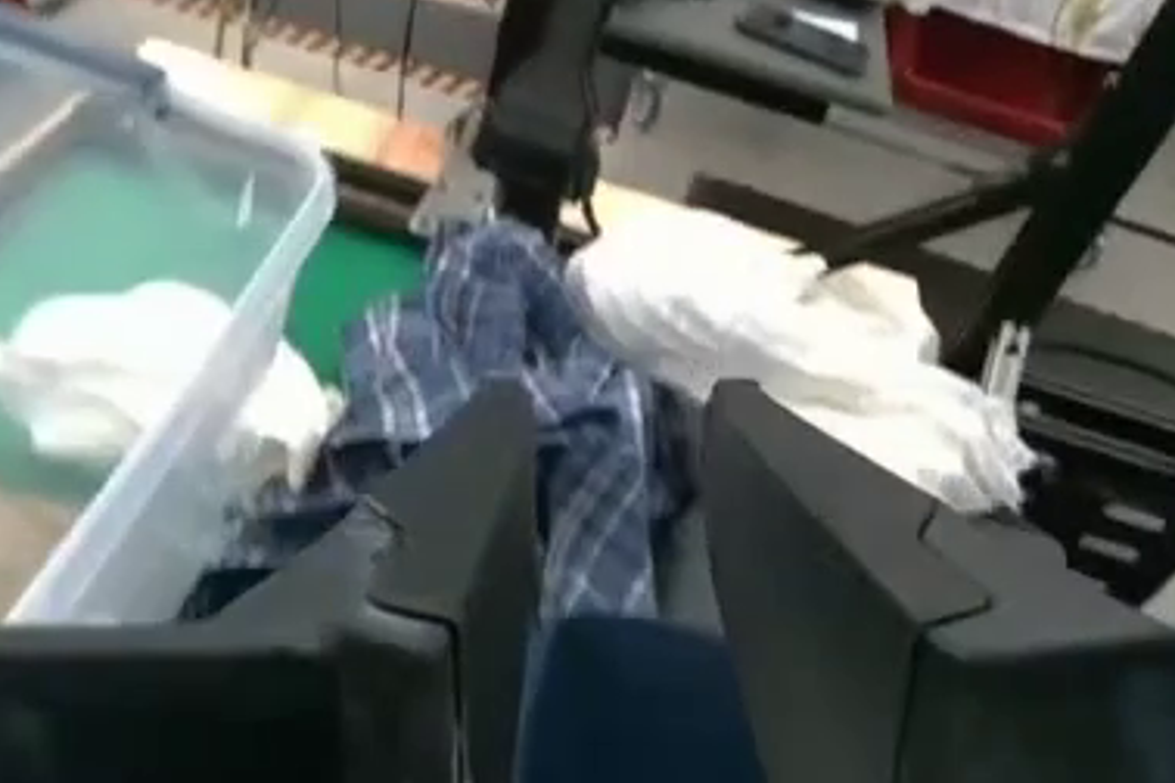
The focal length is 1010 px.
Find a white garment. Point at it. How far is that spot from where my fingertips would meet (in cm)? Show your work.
Where the fingertips would meet: pixel (621, 419), depth: about 11.0 cm
White garment: pixel (716, 309), depth: about 66.6 cm
Forward = object depth - fingertip depth = 66.6 - 11.0 = 55.6 cm
Right of the fingertips: about 11.4 cm
Down from the fingertips: about 2.5 cm
Total distance = sqrt(forward^2 + right^2 + down^2) = sqrt(55.6^2 + 11.4^2 + 2.5^2) = 56.8 cm
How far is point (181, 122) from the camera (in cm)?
45.1
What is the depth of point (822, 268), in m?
0.738
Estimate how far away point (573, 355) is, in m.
0.652
